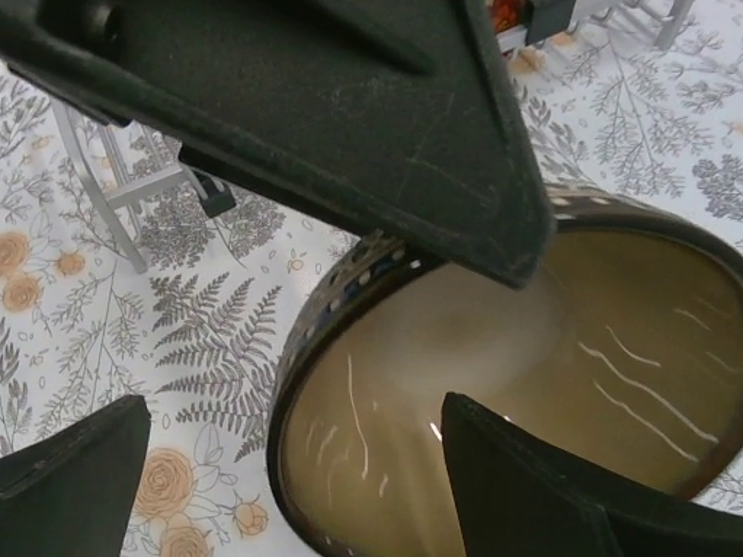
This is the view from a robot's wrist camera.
Would lining up on the patterned bowl at [625, 357] mean heading right? (yes/no)
yes
How deep is the patterned bowl at [625, 357] relative to the fingertips, in the gripper's pointing direction, in inches?
0.4 inches
